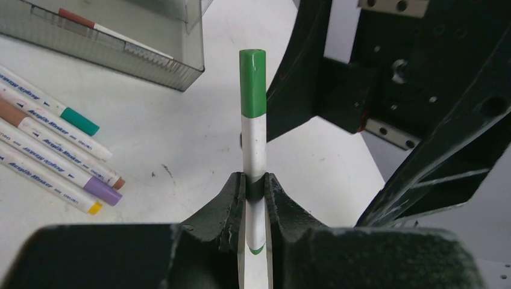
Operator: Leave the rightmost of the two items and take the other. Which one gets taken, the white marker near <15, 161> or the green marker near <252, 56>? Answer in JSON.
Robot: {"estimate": "the white marker"}
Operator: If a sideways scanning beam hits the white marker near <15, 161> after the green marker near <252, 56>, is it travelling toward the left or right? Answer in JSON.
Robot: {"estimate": "left"}
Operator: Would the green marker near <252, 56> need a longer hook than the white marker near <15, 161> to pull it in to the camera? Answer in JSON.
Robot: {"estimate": "no"}
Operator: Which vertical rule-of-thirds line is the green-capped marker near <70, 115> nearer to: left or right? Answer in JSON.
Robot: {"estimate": "left"}
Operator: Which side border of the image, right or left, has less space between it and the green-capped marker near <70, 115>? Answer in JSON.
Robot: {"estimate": "left"}
